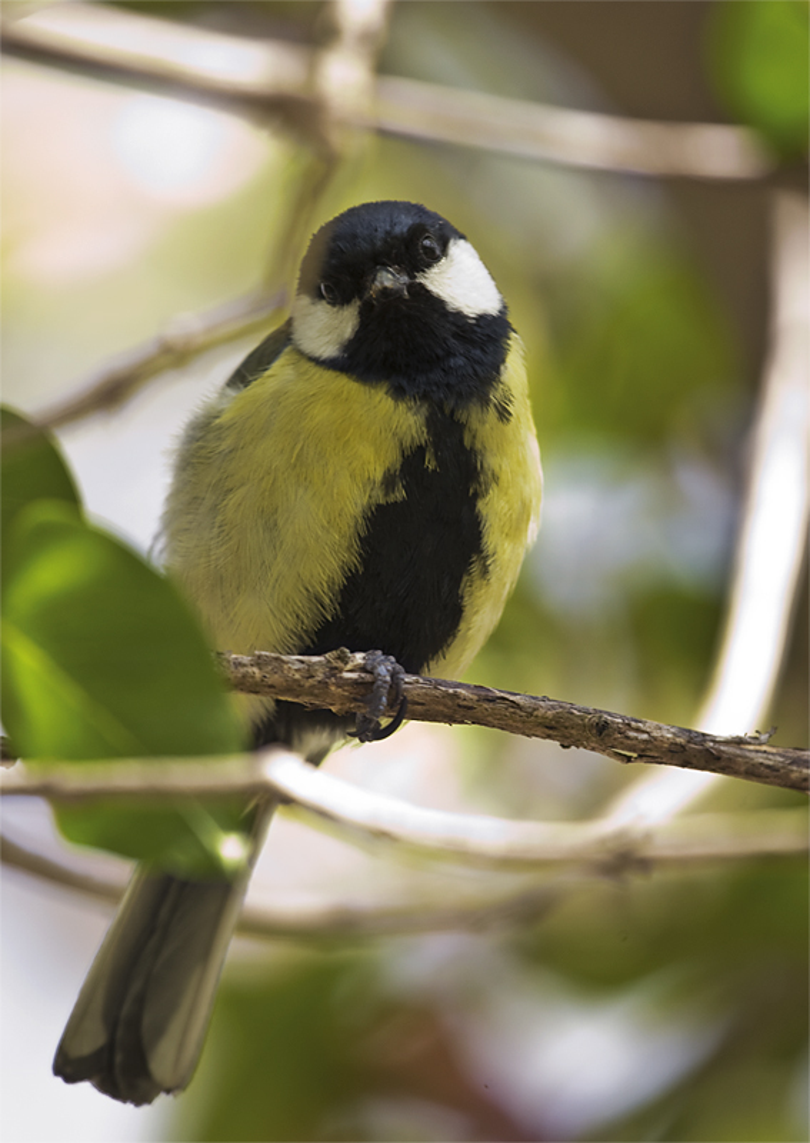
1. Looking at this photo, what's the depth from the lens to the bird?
22.6 cm
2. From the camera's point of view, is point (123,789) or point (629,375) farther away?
point (629,375)
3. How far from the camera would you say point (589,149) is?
29.0 cm
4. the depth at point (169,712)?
18.5 cm
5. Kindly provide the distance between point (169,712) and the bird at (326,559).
4.7 cm
